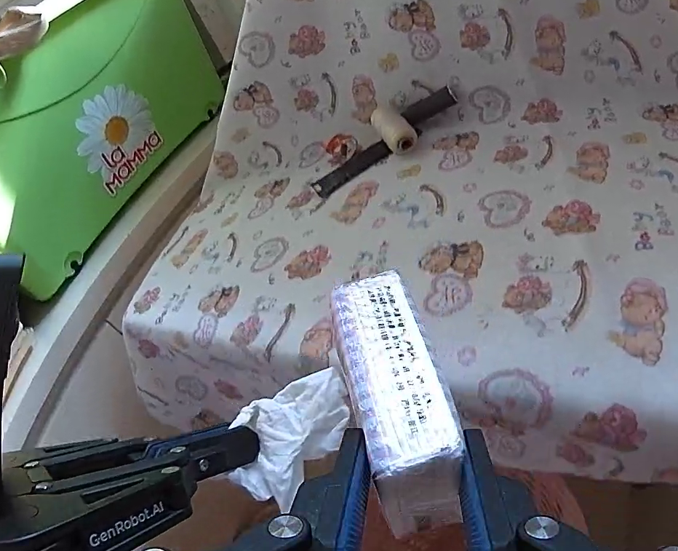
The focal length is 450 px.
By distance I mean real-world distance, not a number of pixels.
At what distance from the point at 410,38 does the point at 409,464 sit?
326 millimetres

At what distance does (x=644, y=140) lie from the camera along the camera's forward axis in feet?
0.80

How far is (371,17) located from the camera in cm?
32.3

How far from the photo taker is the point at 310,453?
199 millimetres

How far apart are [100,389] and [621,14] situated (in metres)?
0.58

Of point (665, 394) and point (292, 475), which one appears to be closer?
point (665, 394)

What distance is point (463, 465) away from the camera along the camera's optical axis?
0.10 meters

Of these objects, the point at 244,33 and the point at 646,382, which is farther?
the point at 244,33

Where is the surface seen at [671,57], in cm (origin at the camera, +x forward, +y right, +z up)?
(23.8, 23.7, 17.6)

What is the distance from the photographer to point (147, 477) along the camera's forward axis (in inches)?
5.30

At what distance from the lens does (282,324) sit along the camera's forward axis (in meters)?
0.26

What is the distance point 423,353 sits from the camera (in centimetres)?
12.2

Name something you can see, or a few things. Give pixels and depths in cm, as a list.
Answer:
- wrapped packet (395, 374): 11.8 cm

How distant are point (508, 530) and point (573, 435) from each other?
117mm

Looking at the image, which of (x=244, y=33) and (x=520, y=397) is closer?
(x=520, y=397)

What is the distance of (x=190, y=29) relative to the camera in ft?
1.72

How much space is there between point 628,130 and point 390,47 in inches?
7.76

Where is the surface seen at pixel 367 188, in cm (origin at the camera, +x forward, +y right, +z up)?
(32.9, 2.0, 6.4)
